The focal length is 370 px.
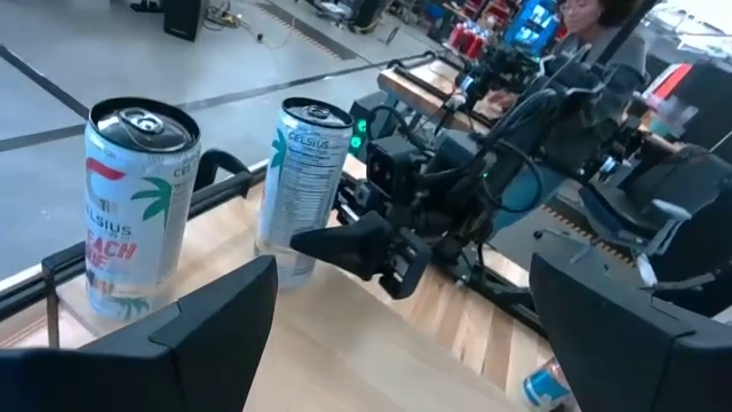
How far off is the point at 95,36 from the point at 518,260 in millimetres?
3382

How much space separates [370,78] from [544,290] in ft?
15.164

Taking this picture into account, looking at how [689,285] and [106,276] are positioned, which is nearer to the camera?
[106,276]

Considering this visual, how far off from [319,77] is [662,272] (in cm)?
348.1

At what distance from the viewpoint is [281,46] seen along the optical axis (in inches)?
157.28

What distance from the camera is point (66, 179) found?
1.601m

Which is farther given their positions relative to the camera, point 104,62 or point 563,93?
point 104,62

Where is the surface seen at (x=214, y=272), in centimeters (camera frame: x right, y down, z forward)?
(-14.1, 5.8, 33.8)

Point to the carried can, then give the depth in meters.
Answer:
[307, 183], 0.280 meters

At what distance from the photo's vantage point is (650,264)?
9.872 ft

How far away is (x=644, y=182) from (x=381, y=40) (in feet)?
13.891

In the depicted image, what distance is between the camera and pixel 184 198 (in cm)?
22.3

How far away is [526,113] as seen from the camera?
0.446 m

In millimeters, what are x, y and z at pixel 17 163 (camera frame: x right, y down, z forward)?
(-1486, -195, 1555)

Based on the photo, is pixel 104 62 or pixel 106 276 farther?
pixel 104 62

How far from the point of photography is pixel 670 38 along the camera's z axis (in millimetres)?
3899

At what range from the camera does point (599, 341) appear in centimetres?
7.7

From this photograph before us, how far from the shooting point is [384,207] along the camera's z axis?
35.9 cm
